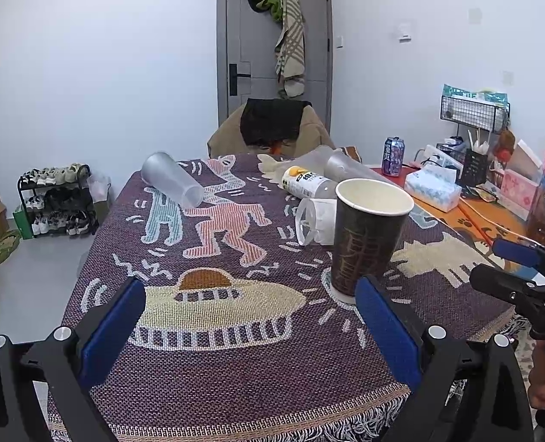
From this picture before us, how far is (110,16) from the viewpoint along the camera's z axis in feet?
3.787

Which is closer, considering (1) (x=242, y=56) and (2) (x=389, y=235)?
(2) (x=389, y=235)

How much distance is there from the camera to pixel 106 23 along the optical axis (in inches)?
46.15

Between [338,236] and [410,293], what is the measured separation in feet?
0.492

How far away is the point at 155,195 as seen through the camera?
0.552 meters

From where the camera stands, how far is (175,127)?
5.648 ft

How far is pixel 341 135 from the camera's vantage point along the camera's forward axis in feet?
6.219

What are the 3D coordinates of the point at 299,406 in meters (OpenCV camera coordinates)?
(0.028, 0.165, 0.192)

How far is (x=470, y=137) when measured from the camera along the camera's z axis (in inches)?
27.19

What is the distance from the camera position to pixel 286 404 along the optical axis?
0.193 m

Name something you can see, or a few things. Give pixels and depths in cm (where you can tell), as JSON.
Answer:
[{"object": "patterned purple table cloth", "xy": [205, 358], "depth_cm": 23.4}, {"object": "wire rack", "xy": [472, 113]}, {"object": "dark brown paper cup", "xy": [367, 239], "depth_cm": 25.2}]

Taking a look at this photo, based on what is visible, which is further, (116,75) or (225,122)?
(116,75)

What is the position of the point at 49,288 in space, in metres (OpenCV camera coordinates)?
(-1.337, 0.445, 1.147)

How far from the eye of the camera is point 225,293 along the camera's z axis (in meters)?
0.316

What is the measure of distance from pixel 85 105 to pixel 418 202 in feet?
6.698

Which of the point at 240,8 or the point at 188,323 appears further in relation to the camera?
the point at 240,8

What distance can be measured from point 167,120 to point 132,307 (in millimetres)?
1884

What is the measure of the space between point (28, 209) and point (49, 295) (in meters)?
0.839
